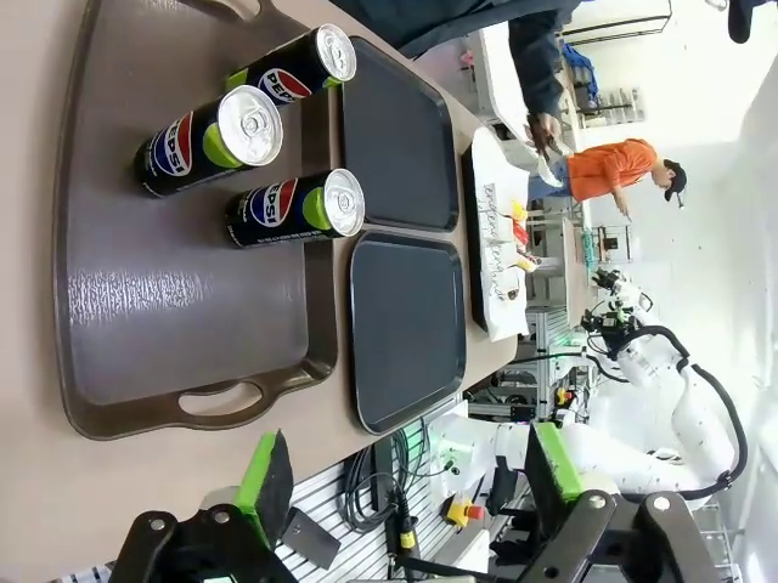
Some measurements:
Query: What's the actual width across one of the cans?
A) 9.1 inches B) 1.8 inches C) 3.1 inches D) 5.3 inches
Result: B)
